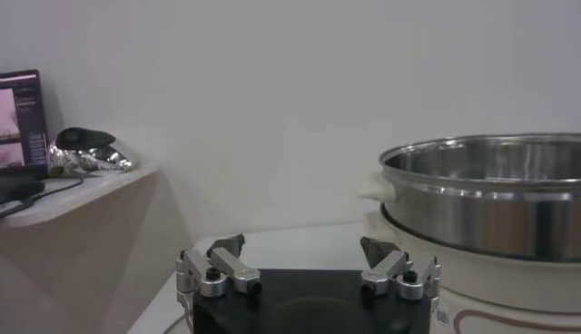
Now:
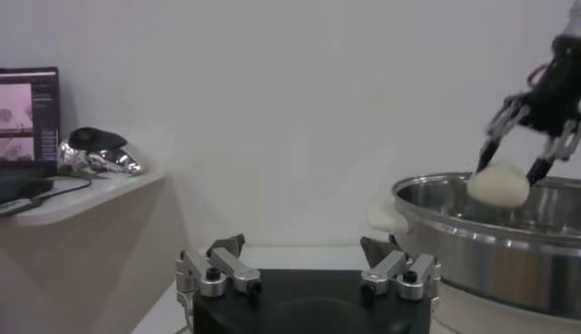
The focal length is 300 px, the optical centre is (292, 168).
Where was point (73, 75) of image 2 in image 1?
[55, 76]
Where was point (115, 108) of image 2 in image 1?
[101, 106]
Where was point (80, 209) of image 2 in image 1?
[72, 206]
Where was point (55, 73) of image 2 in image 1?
[36, 75]
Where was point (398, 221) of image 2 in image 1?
[385, 188]
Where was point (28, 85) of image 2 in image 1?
[10, 90]
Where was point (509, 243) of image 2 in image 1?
[495, 195]
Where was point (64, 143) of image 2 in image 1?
[53, 146]
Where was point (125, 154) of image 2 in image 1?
[115, 151]
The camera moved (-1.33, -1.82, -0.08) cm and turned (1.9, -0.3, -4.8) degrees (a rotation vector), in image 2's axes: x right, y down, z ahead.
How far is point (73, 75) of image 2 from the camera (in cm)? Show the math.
Match in image 1: (55, 76)
Lens distortion: small
With the camera's turn undone = (55, 76) rotated by (-1.9, 0.3, 4.8) degrees = (68, 68)
Shift in y = 68 - 75 = -7 px, too small to triangulate
Depth: about 75.0 cm
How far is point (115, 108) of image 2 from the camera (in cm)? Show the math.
Match in image 1: (101, 106)
Lens distortion: small
With the camera's turn undone = (101, 106) rotated by (-1.9, 0.3, 4.8) degrees = (110, 101)
Shift in y = 101 - 108 = -7 px, too small to triangulate
Depth: about 75.2 cm
